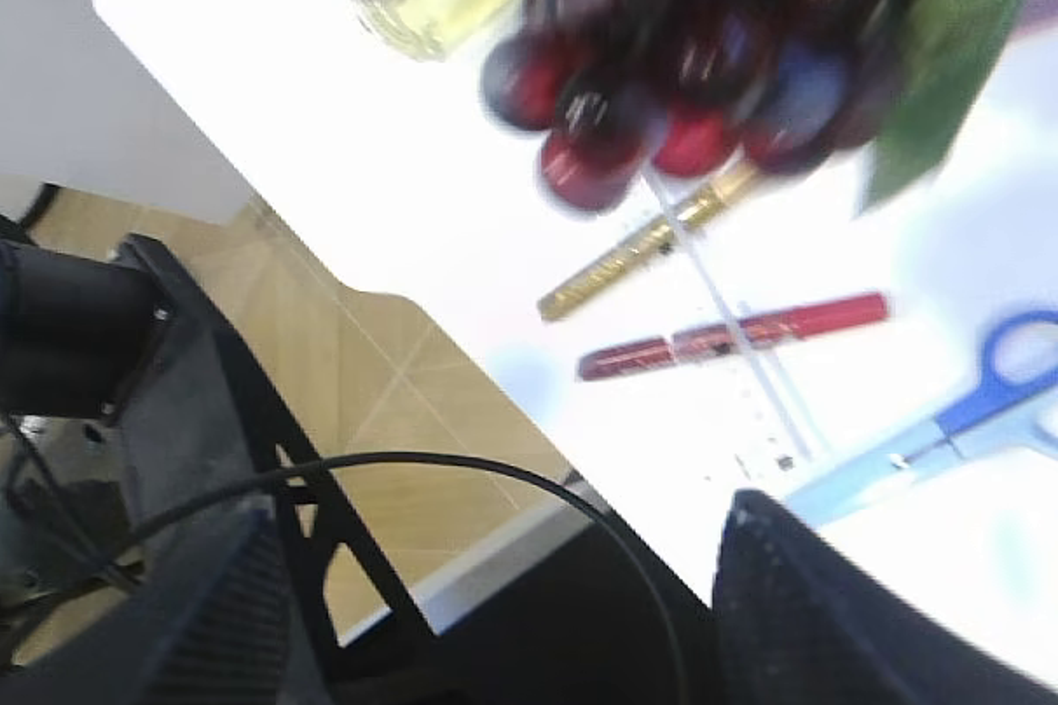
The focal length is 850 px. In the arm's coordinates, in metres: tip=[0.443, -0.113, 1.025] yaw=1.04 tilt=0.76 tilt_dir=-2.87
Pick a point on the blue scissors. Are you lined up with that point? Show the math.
Blue scissors: pixel (997, 417)
Going straight down, the gripper lands at: (849, 445)
Error right in the image ~ 0.049 m
Error up in the image ~ 0.011 m
Image right, in the arm's axes = (cos(yaw), sin(yaw)) = (cos(1.04), sin(1.04)) = (0.506, 0.862)
Image up, in the arm's axes = (-sin(yaw), cos(yaw)) = (-0.862, 0.506)
Move = error right * image right + error up * image up = 0.049 * (0.506, 0.862) + 0.011 * (-0.862, 0.506) = (0.015, 0.048) m
New position = tip + move = (0.443, -0.113) + (0.015, 0.048) = (0.458, -0.065) m
Distance to move = sqrt(0.015**2 + 0.048**2) = 0.050 m
Lined up (within 0.02 m)? 0.050 >= 0.02, so no
